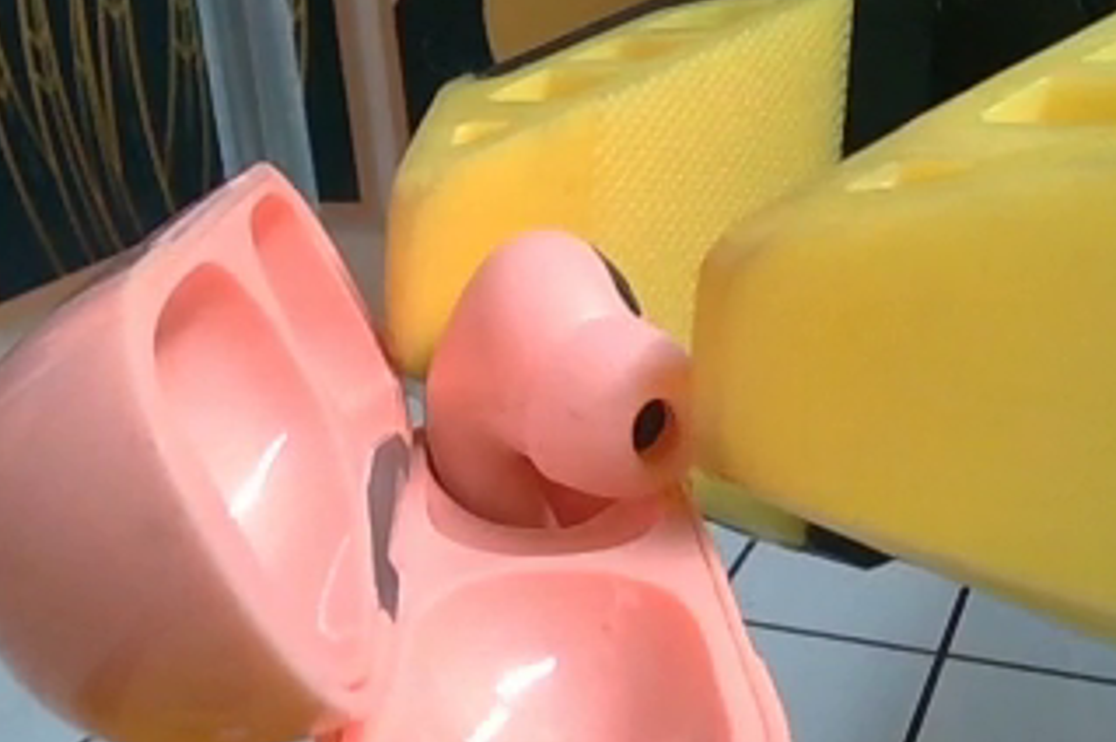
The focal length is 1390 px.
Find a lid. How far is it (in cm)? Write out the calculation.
Position in the image: (180, 470)
Edges: (88, 295), (308, 736)
Size in pixels = √((308 − 88)² + (736 − 295)²) = 493 px
Actual size ≈ 2.2 cm
Distance from the camera = focal length × actual size ÷ size in pixels = 1390 × 2.2 ÷ 493 = 6.2 cm
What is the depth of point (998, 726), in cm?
50.4
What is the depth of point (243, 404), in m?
0.07
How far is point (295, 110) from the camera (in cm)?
90.4
